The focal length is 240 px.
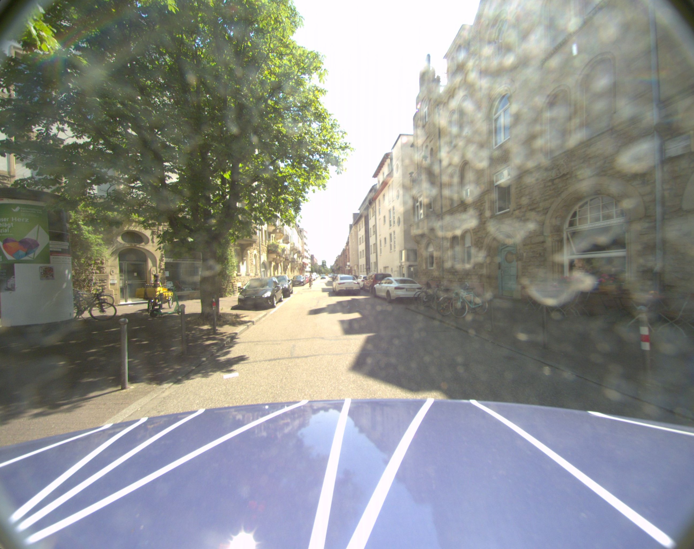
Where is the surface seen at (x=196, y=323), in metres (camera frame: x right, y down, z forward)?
(-4.91, 1.48, 7.87)

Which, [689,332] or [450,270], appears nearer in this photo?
[689,332]

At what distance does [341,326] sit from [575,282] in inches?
310

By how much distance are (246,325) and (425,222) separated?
547 inches

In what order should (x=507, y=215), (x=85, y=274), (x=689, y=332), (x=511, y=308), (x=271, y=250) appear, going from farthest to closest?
(x=271, y=250) → (x=85, y=274) → (x=507, y=215) → (x=511, y=308) → (x=689, y=332)

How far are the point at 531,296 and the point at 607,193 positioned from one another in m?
4.11

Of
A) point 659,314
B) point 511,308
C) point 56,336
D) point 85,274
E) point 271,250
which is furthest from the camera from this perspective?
point 271,250

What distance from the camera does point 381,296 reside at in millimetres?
14441

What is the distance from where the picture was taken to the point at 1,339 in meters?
6.65

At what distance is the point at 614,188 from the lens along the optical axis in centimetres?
682

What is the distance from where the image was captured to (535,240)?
9421mm

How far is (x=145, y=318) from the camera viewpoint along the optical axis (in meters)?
9.70

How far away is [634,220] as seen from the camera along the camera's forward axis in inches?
252

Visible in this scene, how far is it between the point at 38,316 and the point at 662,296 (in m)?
16.6

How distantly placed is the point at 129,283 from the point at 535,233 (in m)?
19.7

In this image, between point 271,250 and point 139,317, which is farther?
point 271,250

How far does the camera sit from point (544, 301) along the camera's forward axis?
8248 mm

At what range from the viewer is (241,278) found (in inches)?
807

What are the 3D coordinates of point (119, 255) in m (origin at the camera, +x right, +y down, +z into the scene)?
(-12.21, -1.16, 13.01)

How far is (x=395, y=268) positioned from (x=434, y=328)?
20.1m

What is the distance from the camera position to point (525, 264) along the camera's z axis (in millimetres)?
9892

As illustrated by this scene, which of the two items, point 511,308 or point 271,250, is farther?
point 271,250

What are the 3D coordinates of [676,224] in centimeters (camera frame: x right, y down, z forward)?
(766, -123, 569)
